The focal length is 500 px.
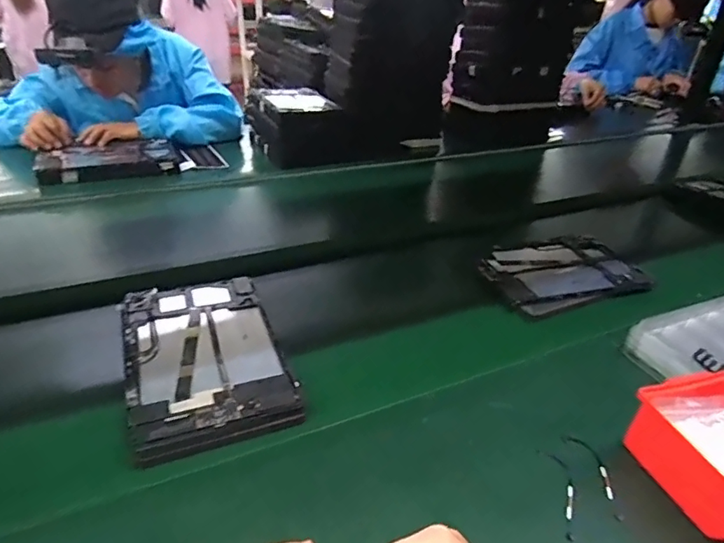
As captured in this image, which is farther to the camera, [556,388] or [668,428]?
[556,388]

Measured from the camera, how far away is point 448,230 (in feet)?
4.111

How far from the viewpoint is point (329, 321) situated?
3.050ft

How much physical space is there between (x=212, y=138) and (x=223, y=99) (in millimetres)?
107

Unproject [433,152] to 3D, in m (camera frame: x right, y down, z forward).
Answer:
(0.181, -0.300, 1.267)

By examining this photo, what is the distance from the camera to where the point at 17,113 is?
1066mm

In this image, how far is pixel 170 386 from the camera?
19.14 inches

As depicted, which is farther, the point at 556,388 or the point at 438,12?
the point at 438,12

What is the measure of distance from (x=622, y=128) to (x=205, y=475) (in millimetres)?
1643

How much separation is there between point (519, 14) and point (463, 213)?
0.471 metres

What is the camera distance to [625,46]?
1794 millimetres

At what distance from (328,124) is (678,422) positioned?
2.955 feet

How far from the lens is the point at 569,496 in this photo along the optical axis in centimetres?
42.7

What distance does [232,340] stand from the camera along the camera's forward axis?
55.3cm

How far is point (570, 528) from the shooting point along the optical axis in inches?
15.94

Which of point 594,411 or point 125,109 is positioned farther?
point 125,109

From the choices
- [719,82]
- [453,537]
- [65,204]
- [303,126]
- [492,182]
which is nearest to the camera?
[453,537]

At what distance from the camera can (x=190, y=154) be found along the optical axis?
111.1cm

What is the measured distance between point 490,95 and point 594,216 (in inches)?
15.81

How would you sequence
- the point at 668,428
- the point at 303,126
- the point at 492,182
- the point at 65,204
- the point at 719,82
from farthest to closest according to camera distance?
the point at 719,82
the point at 492,182
the point at 303,126
the point at 65,204
the point at 668,428

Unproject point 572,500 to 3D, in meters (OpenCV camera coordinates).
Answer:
(0.178, 0.193, 0.424)

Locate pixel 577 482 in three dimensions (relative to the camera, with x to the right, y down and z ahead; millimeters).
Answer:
(190, 185, 440)

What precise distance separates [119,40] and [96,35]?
44 mm
